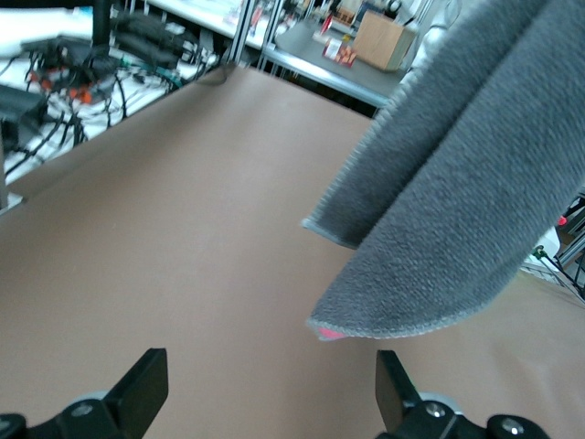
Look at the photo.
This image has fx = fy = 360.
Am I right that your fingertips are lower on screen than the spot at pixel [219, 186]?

yes

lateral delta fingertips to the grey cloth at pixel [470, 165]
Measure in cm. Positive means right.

9.8

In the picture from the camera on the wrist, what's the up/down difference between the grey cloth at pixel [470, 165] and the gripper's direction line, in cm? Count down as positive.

-9.0

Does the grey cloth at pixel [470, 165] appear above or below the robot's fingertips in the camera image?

above

